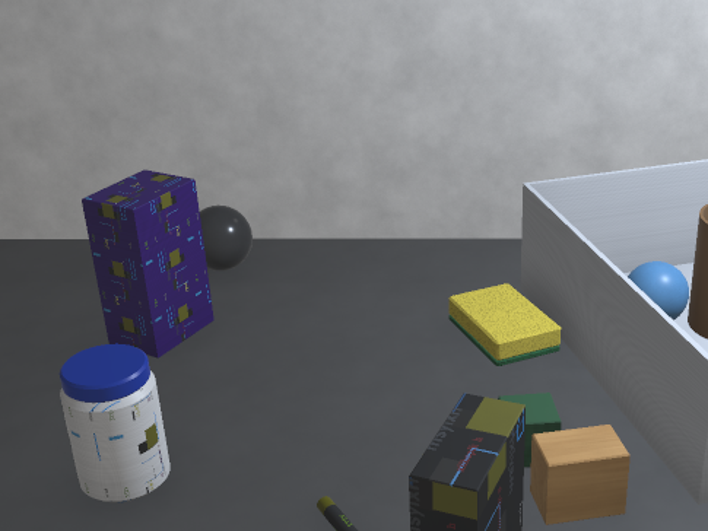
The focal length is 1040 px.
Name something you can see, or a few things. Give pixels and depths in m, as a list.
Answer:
- jar (114, 422): 0.768 m

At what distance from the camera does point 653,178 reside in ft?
3.520

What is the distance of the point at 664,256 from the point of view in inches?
43.93

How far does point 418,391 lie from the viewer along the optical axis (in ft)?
3.040

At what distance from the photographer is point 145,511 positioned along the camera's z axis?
794 mm

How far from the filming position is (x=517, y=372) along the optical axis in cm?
94.6

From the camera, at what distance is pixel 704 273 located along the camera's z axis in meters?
0.959

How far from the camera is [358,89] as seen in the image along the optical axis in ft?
4.650

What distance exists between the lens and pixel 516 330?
964 millimetres
